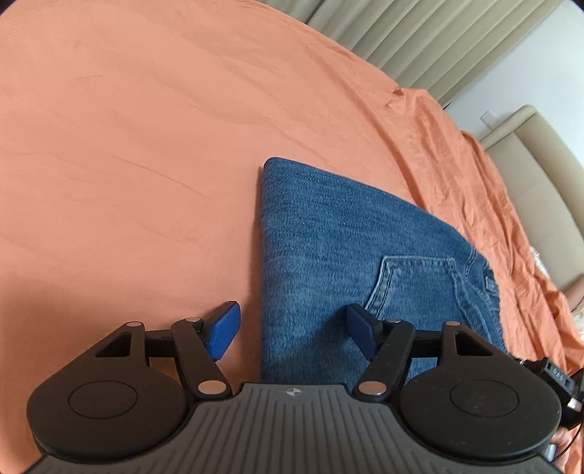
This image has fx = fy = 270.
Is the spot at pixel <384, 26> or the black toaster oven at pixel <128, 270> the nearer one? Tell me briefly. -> I don't see the black toaster oven anywhere in the frame.
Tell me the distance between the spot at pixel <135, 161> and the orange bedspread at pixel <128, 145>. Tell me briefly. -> Around 1.6 centimetres.
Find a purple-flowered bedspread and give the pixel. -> I'd need a view that shows the purple-flowered bedspread, and this one doesn't.
